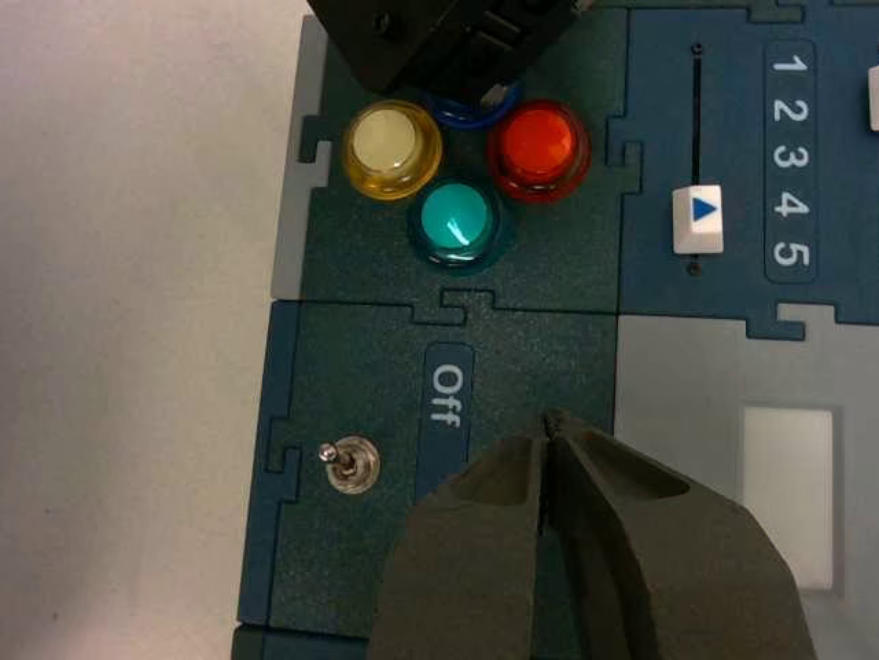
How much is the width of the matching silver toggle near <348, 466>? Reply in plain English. The estimated width of the matching silver toggle near <348, 466> is 1.5cm.
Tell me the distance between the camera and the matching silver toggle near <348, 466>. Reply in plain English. From the viewpoint of this photo, the matching silver toggle near <348, 466> is 16.8cm away.
